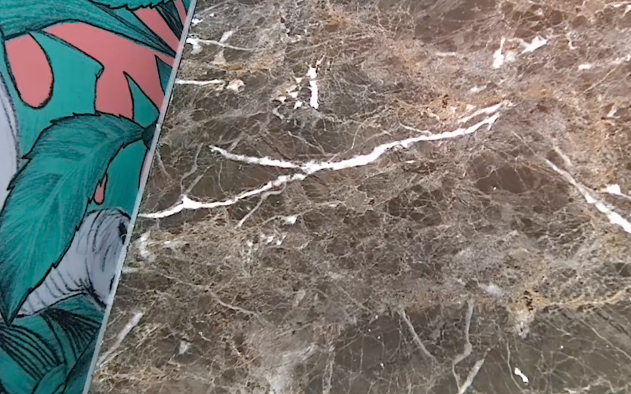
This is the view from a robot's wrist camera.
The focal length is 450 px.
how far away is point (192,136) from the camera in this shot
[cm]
40.9 cm
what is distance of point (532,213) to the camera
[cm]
27.0 cm
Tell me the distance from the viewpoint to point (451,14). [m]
0.362 m
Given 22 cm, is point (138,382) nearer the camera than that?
no
